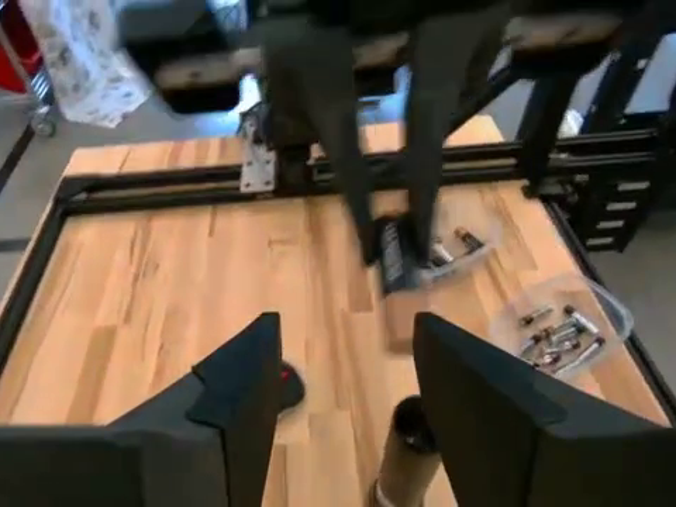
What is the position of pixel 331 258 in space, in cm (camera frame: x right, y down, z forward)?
(-1.0, 0.7, 66.7)

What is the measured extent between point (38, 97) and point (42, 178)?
54.4 cm

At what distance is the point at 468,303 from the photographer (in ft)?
1.99

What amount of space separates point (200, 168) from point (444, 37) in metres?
0.67

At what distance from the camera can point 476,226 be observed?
70.4cm

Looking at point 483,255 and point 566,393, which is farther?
point 483,255

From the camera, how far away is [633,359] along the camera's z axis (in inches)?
21.50

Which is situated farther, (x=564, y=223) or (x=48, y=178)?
(x=48, y=178)

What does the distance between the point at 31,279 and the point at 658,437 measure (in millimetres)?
751

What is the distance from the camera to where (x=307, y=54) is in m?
0.18

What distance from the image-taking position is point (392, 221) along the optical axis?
180mm

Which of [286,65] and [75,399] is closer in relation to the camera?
[286,65]

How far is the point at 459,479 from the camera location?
8.3 cm

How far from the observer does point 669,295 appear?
1687 millimetres

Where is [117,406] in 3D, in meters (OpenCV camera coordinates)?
(-0.253, 0.175, 0.505)

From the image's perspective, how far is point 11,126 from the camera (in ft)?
8.32

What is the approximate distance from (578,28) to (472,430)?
18.5 cm
